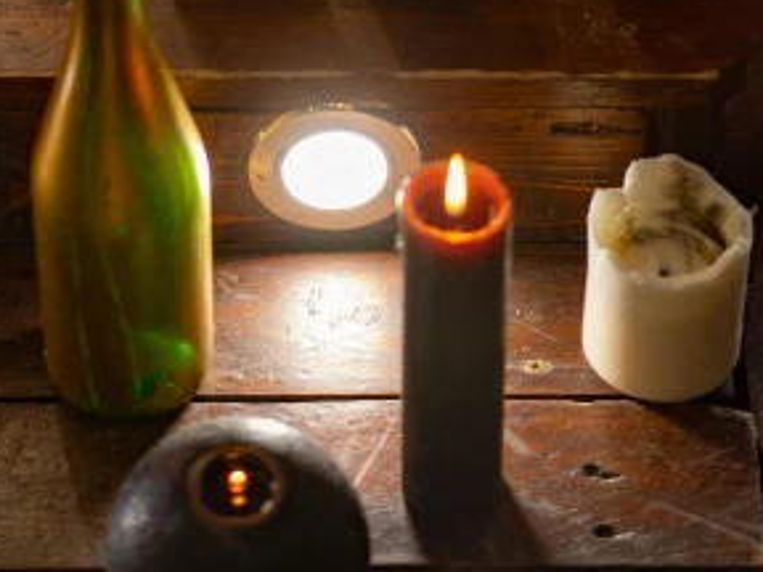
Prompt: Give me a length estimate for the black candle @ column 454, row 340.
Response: It's about 0.17 m long.

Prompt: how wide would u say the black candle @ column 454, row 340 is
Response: 0.05 m

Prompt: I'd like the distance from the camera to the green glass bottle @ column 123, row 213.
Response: 1.76 m from the camera.

